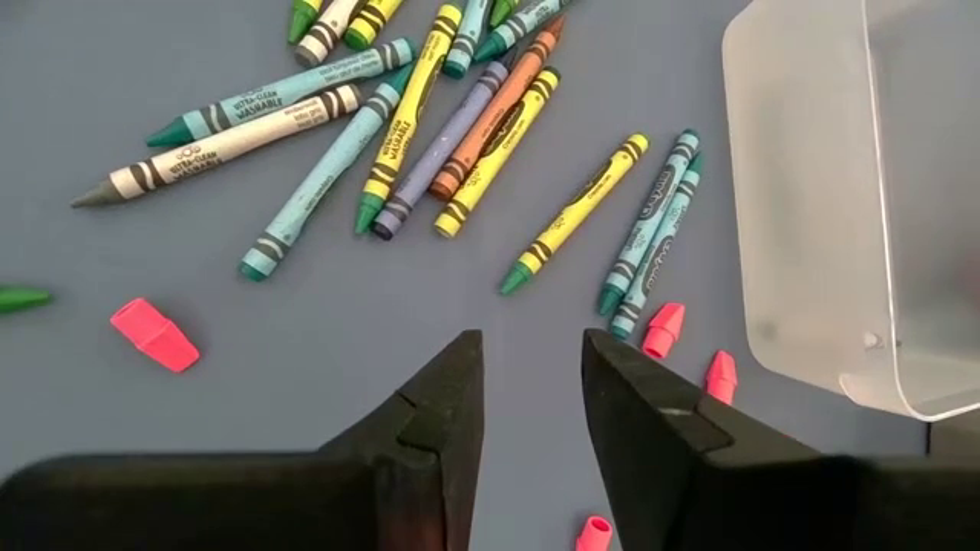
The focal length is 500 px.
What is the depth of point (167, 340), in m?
0.148
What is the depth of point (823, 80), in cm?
18.4
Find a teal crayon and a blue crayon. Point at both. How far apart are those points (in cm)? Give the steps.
Teal crayon: pixel (253, 104), depth ≈ 15.9 cm
Blue crayon: pixel (267, 253), depth ≈ 15.8 cm
Difference in the image plane ≈ 4.8 cm
Depth difference = 15.9 − 15.8 = 0.1 cm
Distance = √(difference in the image plane² + depth difference²) = √(4.8² + 0.1²) = 4.8 cm
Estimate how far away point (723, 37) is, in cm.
23.3
